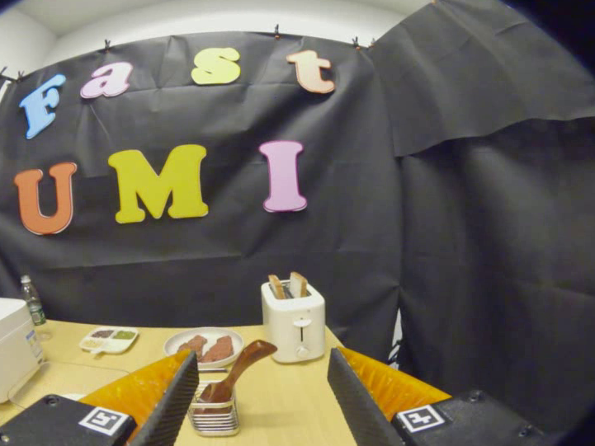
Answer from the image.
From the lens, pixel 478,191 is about 64.7 cm away.
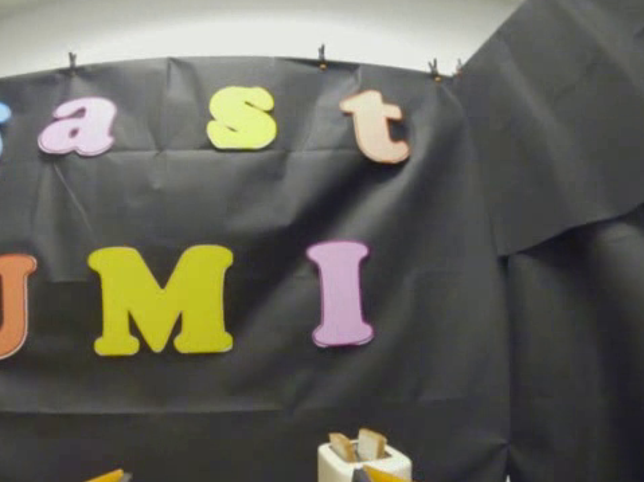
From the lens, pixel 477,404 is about 102.1 cm away.
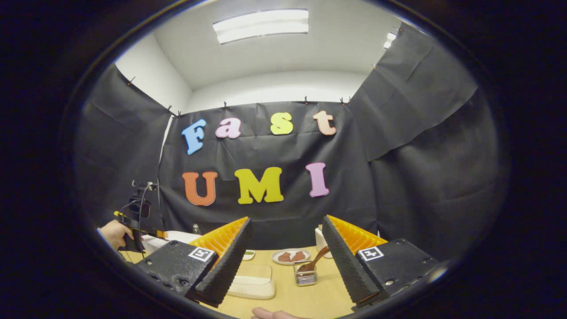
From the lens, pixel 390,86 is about 69.0 cm away.
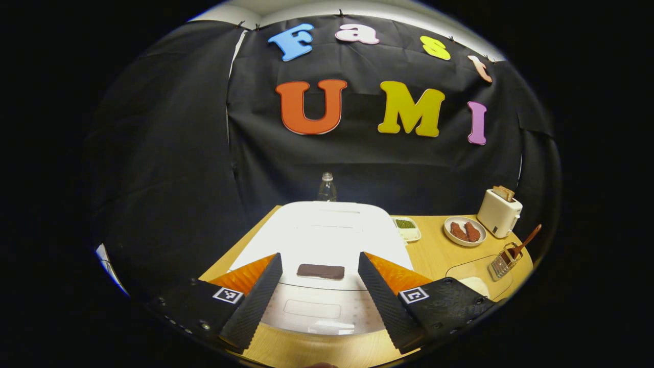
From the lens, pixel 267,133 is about 69.5 cm away.
